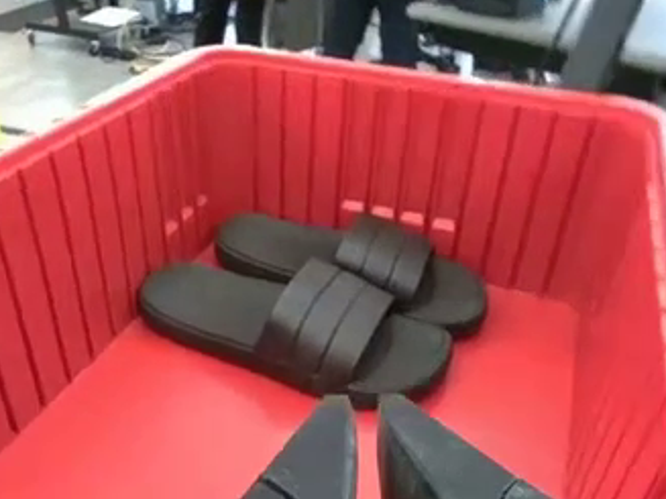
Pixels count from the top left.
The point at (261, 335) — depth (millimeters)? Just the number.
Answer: 510
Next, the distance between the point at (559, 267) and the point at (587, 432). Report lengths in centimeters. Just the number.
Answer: 23.1
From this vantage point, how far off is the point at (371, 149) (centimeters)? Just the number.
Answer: 63.5
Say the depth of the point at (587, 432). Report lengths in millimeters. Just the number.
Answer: 424
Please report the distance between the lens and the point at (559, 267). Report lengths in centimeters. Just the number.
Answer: 62.7
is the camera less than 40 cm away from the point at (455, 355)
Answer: nope
